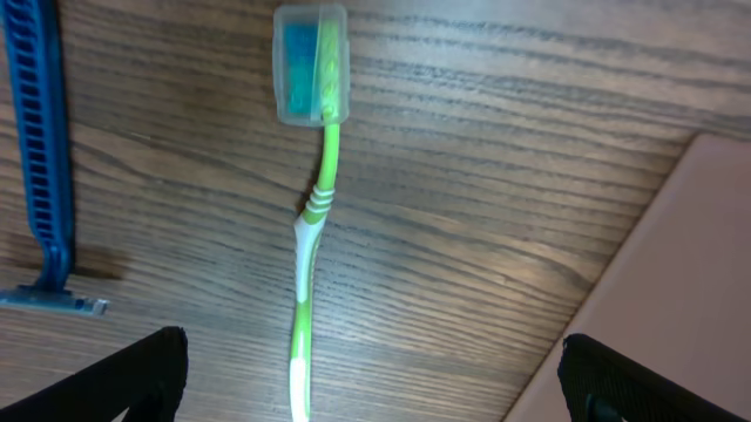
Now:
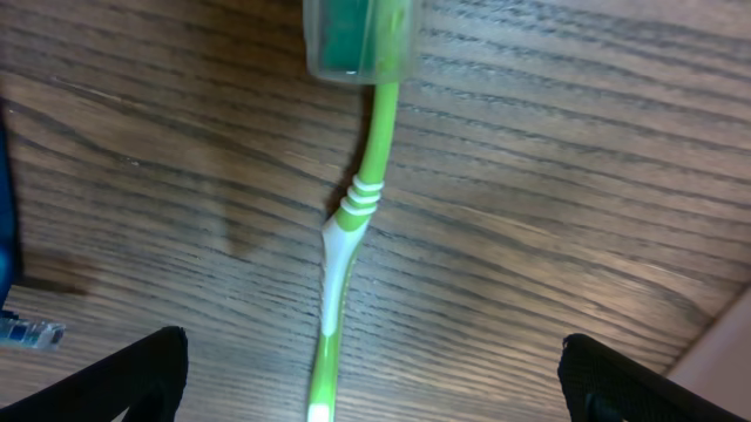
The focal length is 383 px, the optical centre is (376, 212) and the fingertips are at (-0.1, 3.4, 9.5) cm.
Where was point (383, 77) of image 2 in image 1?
[328, 121]
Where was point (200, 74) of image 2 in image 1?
[205, 120]
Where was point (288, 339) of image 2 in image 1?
[273, 310]
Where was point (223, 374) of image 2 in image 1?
[224, 340]
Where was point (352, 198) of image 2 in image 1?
[313, 201]
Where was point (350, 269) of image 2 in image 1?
[315, 252]
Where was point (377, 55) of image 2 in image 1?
[322, 108]
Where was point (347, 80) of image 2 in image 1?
[304, 124]
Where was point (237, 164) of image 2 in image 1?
[232, 180]
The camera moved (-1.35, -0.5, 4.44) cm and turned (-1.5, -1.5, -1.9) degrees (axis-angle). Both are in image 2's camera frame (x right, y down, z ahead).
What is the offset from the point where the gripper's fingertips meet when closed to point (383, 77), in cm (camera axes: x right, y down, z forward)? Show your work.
Same point in image 1: (328, 121)
Lens distortion: small
Without the rotation = (328, 121) rotated by (1.5, 1.5, 1.9) degrees = (341, 109)
Parallax in x = 341 − 383 = -42 px
Pixels from centre = 341 − 376 = -35 px
Depth = (focal length × move right − pixels from centre × move ahead) ÷ parallax = (383 × (-1.35) − (-35) × 4.44) ÷ (-42) = (-517.05 − (-155.4)) ÷ (-42) = -361.65 ÷ (-42) = 8.6 cm
Right of the camera = (x − centre x) × depth ÷ focal length = (383 − 376) × 8.6 ÷ 383 = 0.2 cm
Down from the camera = (y − centre y) × depth ÷ focal length = (77 − 212) × 8.6 ÷ 383 = -3.0 cm
Offset = (right, down, depth) − fingertips = (0.2, -3.0, 8.6) − (-0.1, 3.4, 9.5) = (0.3, -6.4, -0.9) cm
Between the fingers? no
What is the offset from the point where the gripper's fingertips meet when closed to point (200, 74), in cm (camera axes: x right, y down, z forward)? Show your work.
Same point in image 1: (205, 120)
Lens distortion: small
Without the rotation = (205, 120) rotated by (1.5, 1.5, 1.9) degrees = (219, 105)
Parallax in y = 105 − 74 = 31 px
Pixels from centre = 105 − 212 = -107 px
Depth = (focal length × move down − pixels from centre × move ahead) ÷ parallax = (383 × (-0.5) − (-107) × 4.44) ÷ 31 = (-191.5 − (-475.08)) ÷ 31 = 283.58 ÷ 31 = 9.1 cm
Right of the camera = (x − centre x) × depth ÷ focal length = (200 − 376) × 9.1 ÷ 383 = -4.2 cm
Down from the camera = (y − centre y) × depth ÷ focal length = (74 − 212) × 9.1 ÷ 383 = -3.3 cm
Offset = (right, down, depth) − fingertips = (-4.2, -3.3, 9.1) − (-0.1, 3.4, 9.5) = (-4.1, -6.7, -0.4) cm
Between the fingers? no
